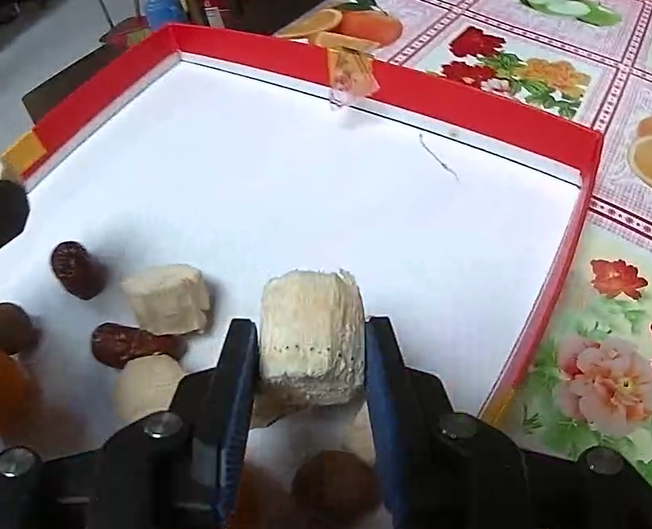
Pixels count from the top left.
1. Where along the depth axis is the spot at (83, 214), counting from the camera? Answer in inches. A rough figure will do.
About 9 in.
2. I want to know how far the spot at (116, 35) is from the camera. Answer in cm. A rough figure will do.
Looks like 189 cm.
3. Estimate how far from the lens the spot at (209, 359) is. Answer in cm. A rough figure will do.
The camera is 16 cm from the spot at (209, 359).
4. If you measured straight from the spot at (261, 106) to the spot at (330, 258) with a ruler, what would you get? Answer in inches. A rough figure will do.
About 4 in.
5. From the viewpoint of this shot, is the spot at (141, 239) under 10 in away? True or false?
true
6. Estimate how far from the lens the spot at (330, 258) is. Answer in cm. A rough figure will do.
The camera is 18 cm from the spot at (330, 258).
